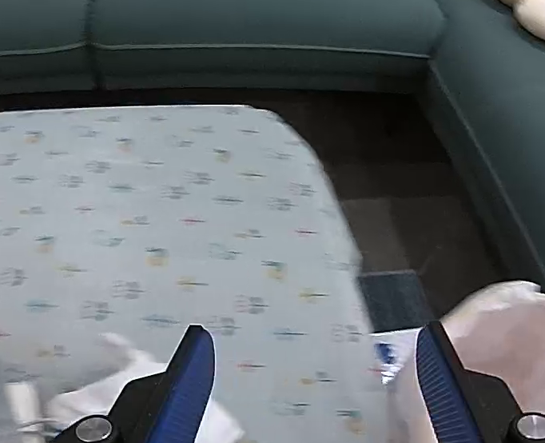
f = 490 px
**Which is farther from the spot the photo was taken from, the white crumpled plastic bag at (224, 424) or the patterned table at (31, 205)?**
The patterned table

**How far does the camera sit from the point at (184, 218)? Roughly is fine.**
Approximately 17 inches

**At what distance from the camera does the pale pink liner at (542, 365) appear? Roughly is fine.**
Approximately 17 inches

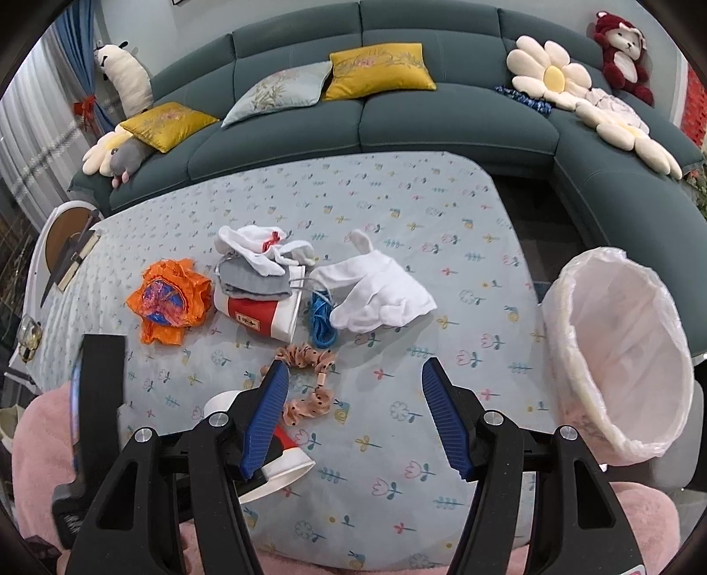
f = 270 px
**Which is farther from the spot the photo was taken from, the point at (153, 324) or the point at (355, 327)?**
The point at (153, 324)

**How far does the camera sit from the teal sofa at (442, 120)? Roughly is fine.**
Approximately 27 inches

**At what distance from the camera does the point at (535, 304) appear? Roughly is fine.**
Approximately 10 inches

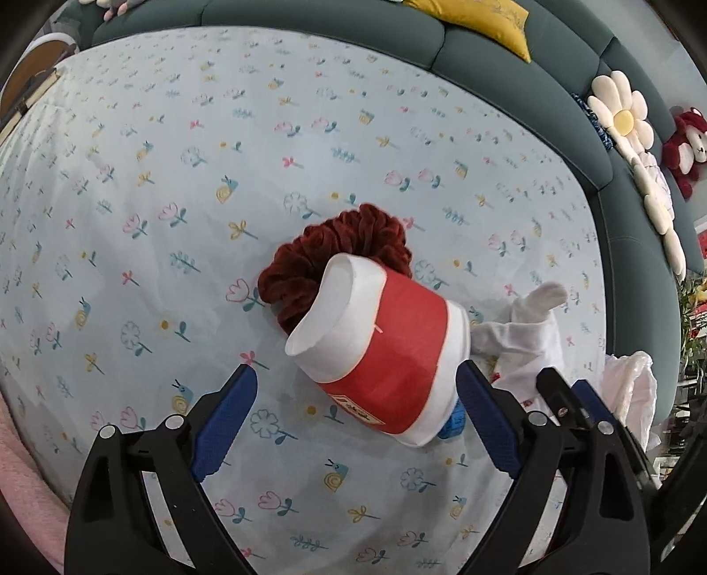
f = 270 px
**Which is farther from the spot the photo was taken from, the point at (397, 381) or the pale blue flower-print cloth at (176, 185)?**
The pale blue flower-print cloth at (176, 185)

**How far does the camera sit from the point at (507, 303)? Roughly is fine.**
Approximately 7 inches

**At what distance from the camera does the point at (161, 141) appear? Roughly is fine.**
Approximately 6 inches

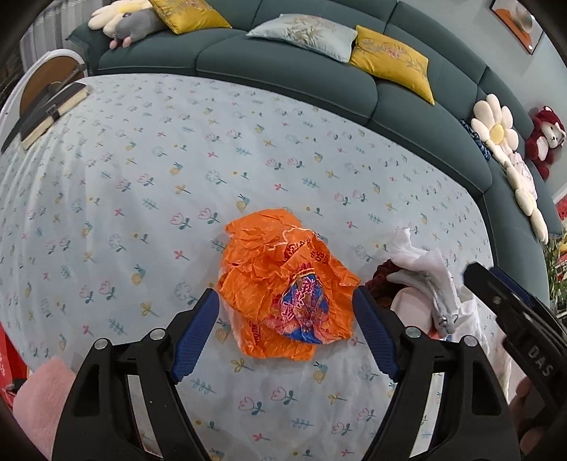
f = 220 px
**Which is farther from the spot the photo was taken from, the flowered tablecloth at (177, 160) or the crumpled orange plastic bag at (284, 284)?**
The flowered tablecloth

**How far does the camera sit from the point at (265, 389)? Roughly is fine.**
Approximately 6 inches

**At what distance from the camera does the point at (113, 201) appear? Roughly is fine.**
Approximately 8 inches

